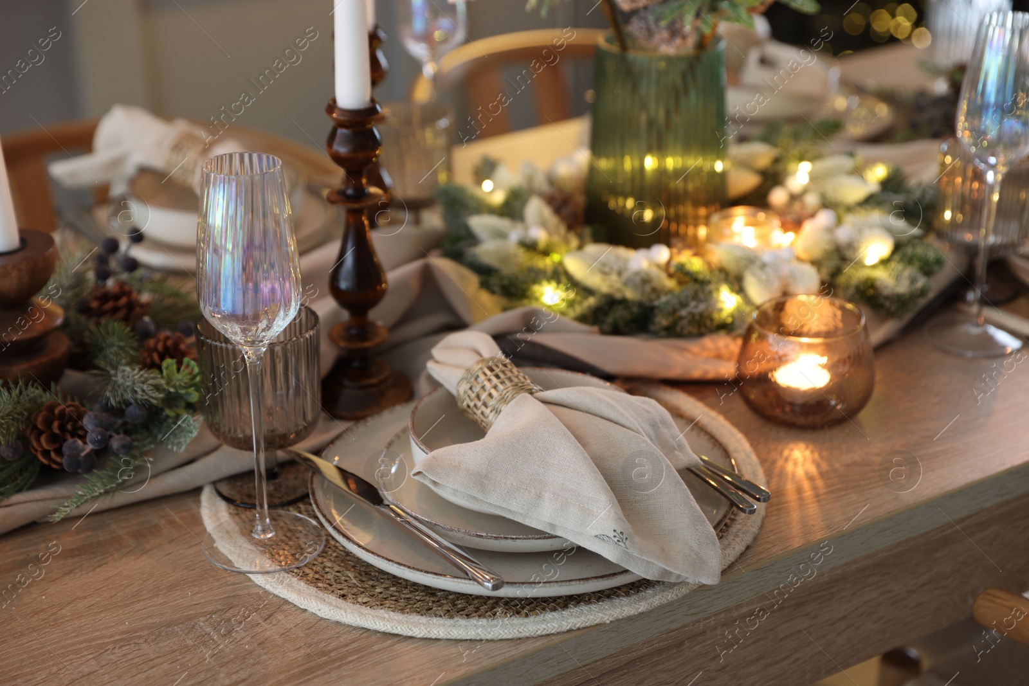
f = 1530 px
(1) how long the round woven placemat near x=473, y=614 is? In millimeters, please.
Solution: 328 millimeters.
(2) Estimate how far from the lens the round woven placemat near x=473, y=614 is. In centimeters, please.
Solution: 98 centimeters.
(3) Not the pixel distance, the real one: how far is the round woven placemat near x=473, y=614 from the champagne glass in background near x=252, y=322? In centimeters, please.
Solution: 23 centimeters.
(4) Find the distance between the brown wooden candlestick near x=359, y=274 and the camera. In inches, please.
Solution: 47 inches.
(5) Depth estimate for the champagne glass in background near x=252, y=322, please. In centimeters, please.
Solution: 98 centimeters.
